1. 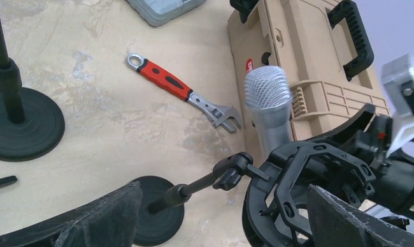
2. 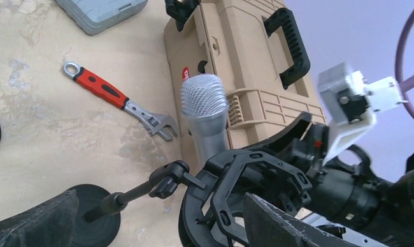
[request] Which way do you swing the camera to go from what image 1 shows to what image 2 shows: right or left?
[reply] right
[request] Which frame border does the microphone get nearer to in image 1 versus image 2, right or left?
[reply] right
